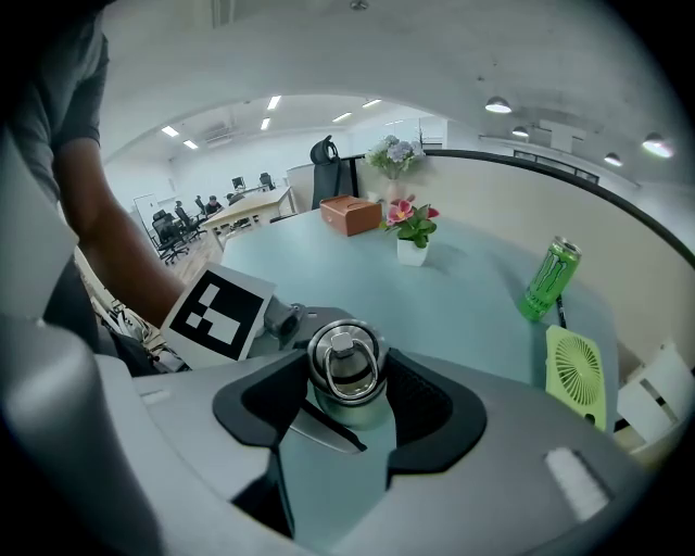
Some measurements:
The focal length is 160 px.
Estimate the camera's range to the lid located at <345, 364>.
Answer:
Roughly 9.7 centimeters from the viewpoint.
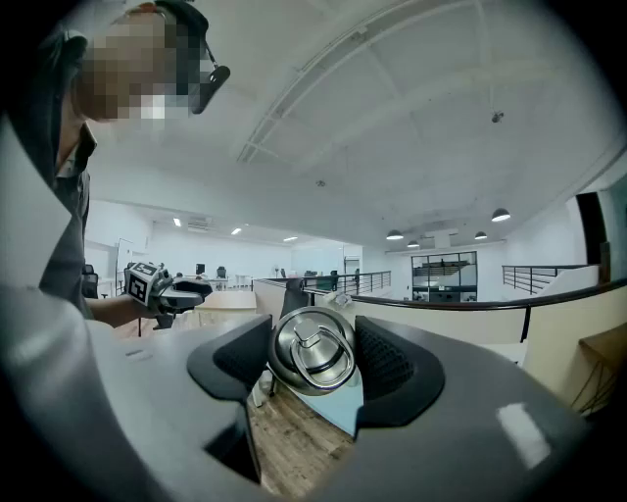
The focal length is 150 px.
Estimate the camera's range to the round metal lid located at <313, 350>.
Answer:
Roughly 8.1 centimeters from the viewpoint.
